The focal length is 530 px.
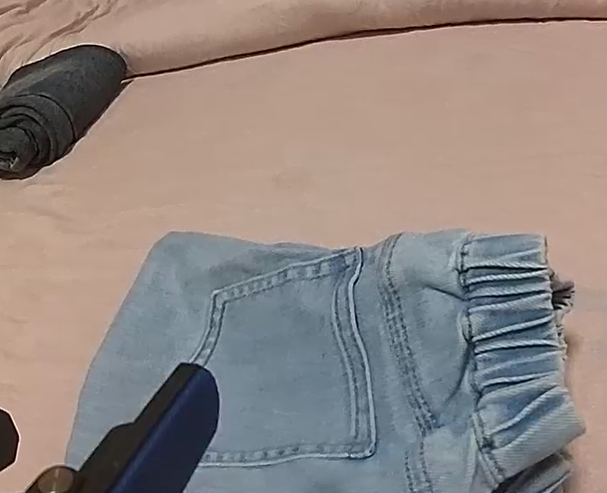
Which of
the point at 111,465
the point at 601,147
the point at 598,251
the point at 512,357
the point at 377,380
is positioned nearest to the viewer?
the point at 111,465

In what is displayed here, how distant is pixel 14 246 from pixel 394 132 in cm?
37.3

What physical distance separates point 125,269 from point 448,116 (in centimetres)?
28.0

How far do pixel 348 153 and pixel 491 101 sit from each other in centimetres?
12.9

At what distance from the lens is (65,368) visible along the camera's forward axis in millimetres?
322

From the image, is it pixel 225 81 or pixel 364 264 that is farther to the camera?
pixel 225 81

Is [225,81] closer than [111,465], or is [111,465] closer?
[111,465]

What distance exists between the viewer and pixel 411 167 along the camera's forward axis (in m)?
0.374

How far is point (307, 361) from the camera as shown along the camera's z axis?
0.230 metres

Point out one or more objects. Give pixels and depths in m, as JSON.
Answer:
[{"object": "pants", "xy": [342, 396], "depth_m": 0.211}]

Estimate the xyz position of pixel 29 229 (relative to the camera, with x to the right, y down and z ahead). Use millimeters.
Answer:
(-276, -13, 478)

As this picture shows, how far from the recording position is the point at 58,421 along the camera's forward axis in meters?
0.290

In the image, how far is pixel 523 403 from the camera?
0.153 meters

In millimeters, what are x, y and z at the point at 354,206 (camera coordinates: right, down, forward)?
(35, -27, 359)

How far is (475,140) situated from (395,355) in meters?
0.235

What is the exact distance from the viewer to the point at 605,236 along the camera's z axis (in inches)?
10.48

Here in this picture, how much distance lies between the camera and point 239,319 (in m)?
0.261

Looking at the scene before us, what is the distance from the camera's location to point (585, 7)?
477mm
